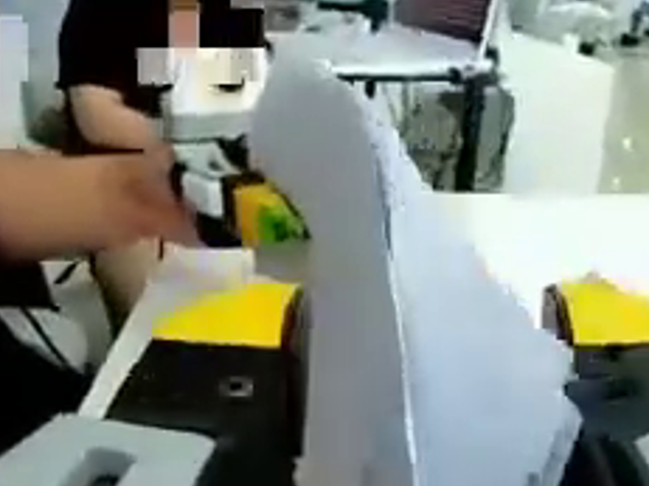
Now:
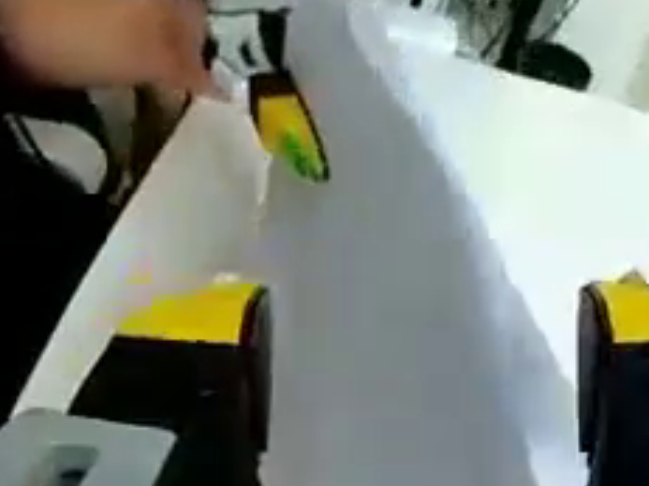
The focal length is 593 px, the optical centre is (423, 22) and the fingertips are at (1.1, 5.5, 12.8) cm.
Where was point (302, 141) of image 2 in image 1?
[278, 210]
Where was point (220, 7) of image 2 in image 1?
[181, 135]
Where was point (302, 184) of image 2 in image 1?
[284, 249]
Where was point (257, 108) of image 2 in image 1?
[231, 200]
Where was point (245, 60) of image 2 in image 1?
[214, 169]
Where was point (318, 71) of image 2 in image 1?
[284, 149]
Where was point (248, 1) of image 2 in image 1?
[207, 130]
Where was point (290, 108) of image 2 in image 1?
[263, 191]
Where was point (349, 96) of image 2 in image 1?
[315, 160]
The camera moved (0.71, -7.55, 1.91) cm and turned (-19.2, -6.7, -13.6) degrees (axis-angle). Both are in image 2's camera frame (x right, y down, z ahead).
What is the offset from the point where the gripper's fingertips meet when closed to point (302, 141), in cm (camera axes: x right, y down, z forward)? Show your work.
In image 1: (278, 210)
Lens distortion: large, but it has little effect on this depth
Corrected for the turn = (278, 210) rotated by (19.2, 6.7, 13.6) degrees = (339, -24)
Disparity in y = -24 - 141 = -165 px
Pixels from centre = -24 - 22 = -46 px
Depth = (focal length · move down - pixels from centre · move ahead) / disparity = (593 · (-7.55) - (-46) · 1.91) / (-165) = (-4477.15 - (-87.86)) / (-165) = -4389.29 / (-165) = 26.6 cm
Right of the camera ≈ -5.6 cm
Down from the camera ≈ 5.5 cm
From the fingertips = (right, down, depth) - fingertips = (-5.6, 5.5, 26.6) - (1.1, 5.5, 12.8) = (-6.7, 0.0, 13.8) cm
Between the fingers? no
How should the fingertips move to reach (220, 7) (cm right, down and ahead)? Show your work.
In image 1: (181, 135)
Lens distortion: large, but it has little effect on this depth
Corrected for the turn = (181, 135) rotated by (19.2, 6.7, 13.6) degrees = (261, -115)
Disparity in y = -115 - 7 = -122 px
Pixels from centre = -115 - 22 = -137 px
Depth = (focal length · move down - pixels from centre · move ahead) / disparity = (593 · (-7.55) - (-137) · 1.91) / (-122) = (-4477.15 - (-261.67)) / (-122) = -4215.48 / (-122) = 34.6 cm
Right of the camera ≈ -12.3 cm
Down from the camera ≈ -0.9 cm
From the fingertips = (right, down, depth) - fingertips = (-12.3, -0.9, 34.6) - (1.1, 5.5, 12.8) = (-13.4, -6.4, 21.8) cm
Between the fingers? no
